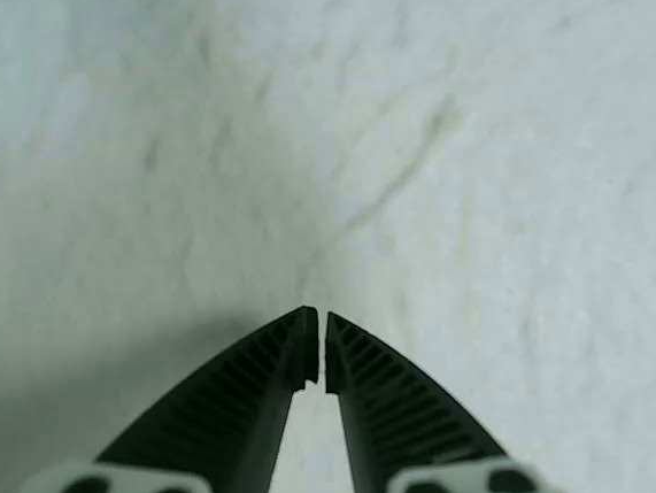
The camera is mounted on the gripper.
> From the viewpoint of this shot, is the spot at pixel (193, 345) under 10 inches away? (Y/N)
Y.
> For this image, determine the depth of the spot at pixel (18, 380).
Roughly 5.3 inches.
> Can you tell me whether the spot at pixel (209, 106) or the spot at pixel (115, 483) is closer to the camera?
The spot at pixel (115, 483).
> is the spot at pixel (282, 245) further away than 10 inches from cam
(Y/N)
N.
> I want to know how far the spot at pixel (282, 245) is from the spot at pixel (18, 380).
Roughly 3.0 inches.
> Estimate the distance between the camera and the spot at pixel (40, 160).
Roughly 5.6 inches.
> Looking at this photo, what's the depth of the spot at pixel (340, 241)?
Roughly 5.6 inches.
